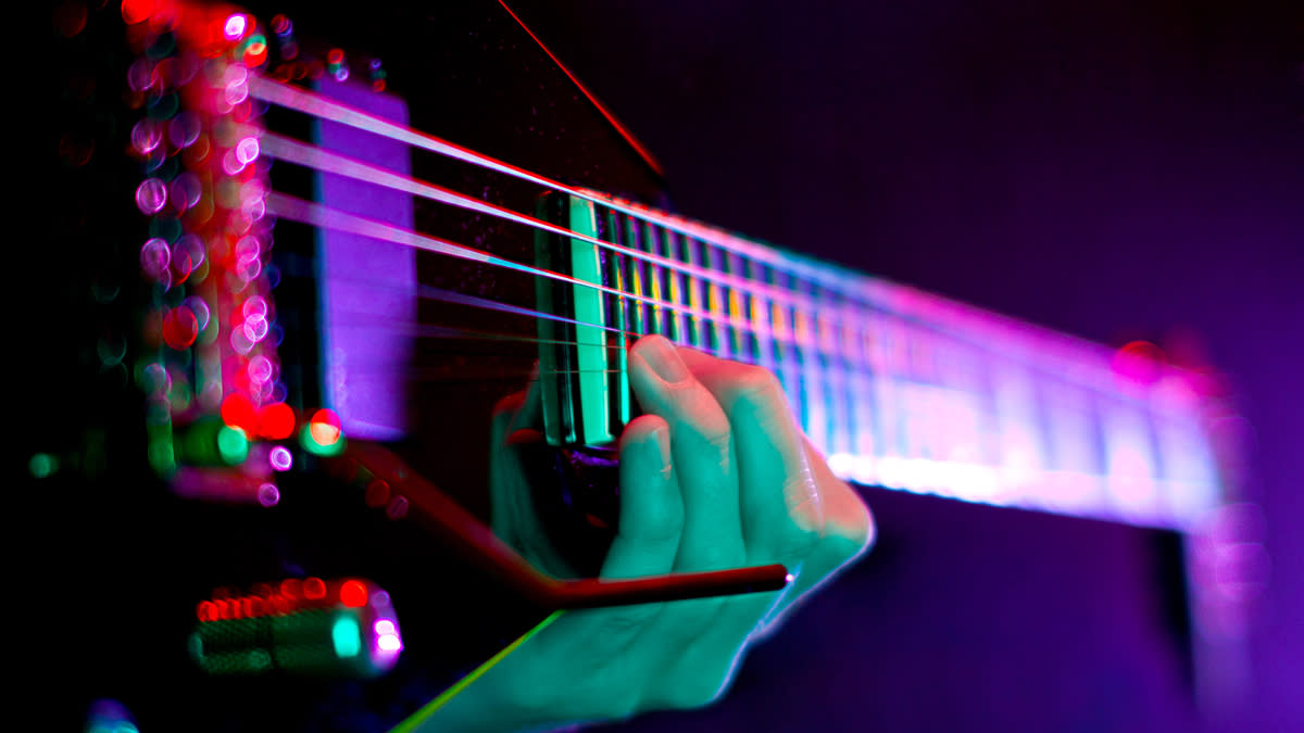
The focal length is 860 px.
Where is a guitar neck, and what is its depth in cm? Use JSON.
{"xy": [882, 371], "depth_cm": 37.2}
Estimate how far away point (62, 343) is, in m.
0.117
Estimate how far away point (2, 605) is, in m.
0.118
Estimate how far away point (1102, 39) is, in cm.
49.6
